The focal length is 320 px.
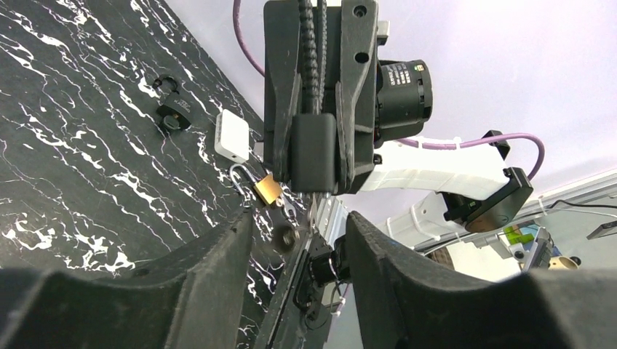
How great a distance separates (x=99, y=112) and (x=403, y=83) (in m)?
0.430

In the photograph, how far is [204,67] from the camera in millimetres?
703

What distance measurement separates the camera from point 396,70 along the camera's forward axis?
26.7cm

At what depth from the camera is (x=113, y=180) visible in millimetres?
431

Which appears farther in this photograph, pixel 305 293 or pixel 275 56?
pixel 305 293

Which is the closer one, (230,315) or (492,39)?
(230,315)

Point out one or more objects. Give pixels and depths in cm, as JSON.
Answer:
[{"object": "small black padlock", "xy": [173, 115], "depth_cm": 54.2}, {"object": "white square block", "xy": [233, 137], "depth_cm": 64.0}, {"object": "silver key", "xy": [290, 211], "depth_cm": 72.2}, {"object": "lock", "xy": [267, 187], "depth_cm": 66.7}]

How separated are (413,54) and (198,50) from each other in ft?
1.566

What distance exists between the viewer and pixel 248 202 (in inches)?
24.68

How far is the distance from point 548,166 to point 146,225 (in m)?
0.852

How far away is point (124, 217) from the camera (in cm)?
42.1

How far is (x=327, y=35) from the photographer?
0.607 feet

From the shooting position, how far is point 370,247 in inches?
3.74

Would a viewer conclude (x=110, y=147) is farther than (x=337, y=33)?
Yes

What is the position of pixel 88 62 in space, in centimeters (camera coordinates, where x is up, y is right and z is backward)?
(17.7, -32.9, -47.7)

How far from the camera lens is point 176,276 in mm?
69

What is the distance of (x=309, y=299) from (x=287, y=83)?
21.85 inches

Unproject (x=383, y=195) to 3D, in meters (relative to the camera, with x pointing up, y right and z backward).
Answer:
(-0.052, 0.228, -0.893)
